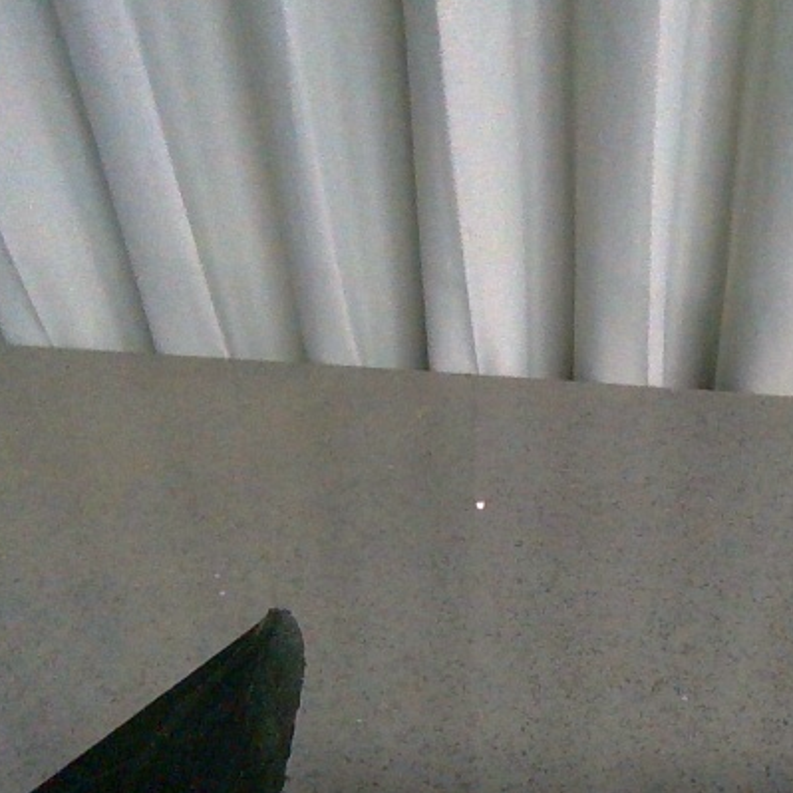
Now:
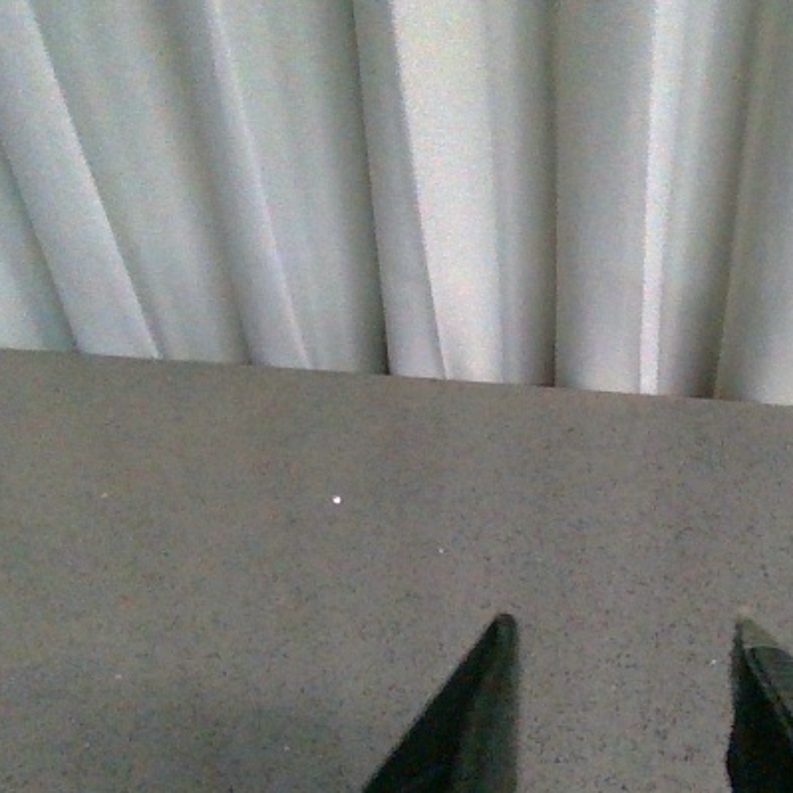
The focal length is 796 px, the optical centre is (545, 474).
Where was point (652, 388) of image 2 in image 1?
[659, 381]
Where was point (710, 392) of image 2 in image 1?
[709, 385]
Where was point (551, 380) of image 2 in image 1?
[570, 374]
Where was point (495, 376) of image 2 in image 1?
[522, 371]
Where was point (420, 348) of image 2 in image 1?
[456, 345]
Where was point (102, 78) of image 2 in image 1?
[192, 115]
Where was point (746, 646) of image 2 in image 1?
on the gripper
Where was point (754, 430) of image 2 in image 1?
[747, 415]
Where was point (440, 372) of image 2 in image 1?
[473, 368]
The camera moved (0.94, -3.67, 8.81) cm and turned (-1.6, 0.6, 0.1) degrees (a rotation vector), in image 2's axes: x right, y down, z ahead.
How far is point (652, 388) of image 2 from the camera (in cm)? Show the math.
In image 1: (659, 381)
Lens distortion: small
Without the rotation = (659, 381) rotated by (1.6, -0.6, -0.1) degrees = (651, 358)
Shift in y = 358 - 388 = -30 px
Pixels from centre = 358 - 474 = -116 px
Depth = (focal length * move down - pixels from centre * move ahead) / shift = (796 * (-3.67) - (-116) * 8.81) / (-30) = (-2921.32 - (-1021.96)) / (-30) = -1899.36 / (-30) = 63.3 cm
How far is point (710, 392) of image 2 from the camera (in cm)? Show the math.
In image 1: (709, 385)
Lens distortion: small
Without the rotation = (709, 385) rotated by (1.6, -0.6, -0.1) degrees = (701, 362)
Shift in y = 362 - 392 = -30 px
Pixels from centre = 362 - 474 = -112 px
Depth = (focal length * move down - pixels from centre * move ahead) / shift = (796 * (-3.67) - (-112) * 8.81) / (-30) = (-2921.32 - (-986.72)) / (-30) = -1934.6 / (-30) = 64.5 cm
